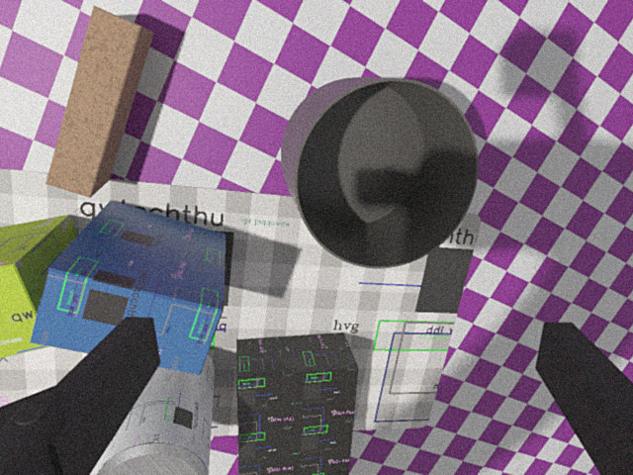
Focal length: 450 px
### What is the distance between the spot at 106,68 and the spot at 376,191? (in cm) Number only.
20

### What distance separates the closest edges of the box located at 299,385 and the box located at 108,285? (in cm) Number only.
6

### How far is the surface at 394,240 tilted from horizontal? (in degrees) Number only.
90

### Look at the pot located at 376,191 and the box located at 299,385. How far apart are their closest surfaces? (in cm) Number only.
10

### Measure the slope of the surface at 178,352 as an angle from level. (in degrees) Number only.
0

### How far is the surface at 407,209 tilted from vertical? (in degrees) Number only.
1

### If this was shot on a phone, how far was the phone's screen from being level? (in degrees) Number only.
22

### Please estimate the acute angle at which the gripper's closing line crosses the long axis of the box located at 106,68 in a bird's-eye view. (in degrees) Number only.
66

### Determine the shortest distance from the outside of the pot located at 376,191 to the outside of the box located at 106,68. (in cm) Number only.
10

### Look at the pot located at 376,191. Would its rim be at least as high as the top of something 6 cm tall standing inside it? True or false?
True.

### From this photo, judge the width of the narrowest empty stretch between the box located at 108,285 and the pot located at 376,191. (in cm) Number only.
6

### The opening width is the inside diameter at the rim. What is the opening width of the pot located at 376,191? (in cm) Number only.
11

